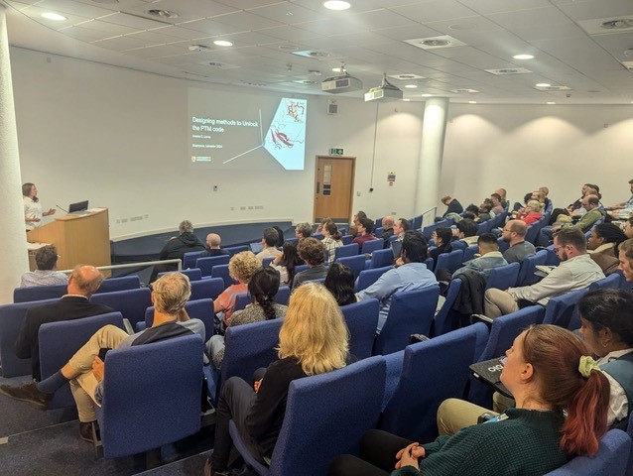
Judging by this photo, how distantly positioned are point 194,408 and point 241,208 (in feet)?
33.8

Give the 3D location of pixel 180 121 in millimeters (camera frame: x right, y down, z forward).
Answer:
(-3428, -2929, 10828)

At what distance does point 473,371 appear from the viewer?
212cm

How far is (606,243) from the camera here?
4.91m

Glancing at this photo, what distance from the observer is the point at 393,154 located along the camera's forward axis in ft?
45.6

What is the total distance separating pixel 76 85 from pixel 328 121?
7068 mm

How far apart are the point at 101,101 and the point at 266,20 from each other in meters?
5.81

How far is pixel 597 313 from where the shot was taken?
7.19 feet

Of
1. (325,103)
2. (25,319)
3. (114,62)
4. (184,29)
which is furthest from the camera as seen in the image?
(325,103)

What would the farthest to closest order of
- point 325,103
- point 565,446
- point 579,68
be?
point 325,103
point 579,68
point 565,446

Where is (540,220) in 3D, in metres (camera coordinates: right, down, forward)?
(4.23, -0.33, 8.15)

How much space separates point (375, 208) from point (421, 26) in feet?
31.2

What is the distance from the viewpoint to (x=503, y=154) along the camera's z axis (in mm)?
13445

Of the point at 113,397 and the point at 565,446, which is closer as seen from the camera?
the point at 565,446

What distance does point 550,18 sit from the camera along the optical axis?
428 centimetres

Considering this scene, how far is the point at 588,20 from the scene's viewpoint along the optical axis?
14.1 ft

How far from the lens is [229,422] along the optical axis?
234cm

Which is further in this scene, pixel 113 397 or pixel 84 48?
pixel 84 48

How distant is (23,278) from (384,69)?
642 cm

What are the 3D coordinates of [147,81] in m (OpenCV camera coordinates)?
(-3.93, -3.63, 10.00)

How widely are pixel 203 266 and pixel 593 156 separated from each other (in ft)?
37.4

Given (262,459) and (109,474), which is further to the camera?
(109,474)

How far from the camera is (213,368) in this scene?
3.03m
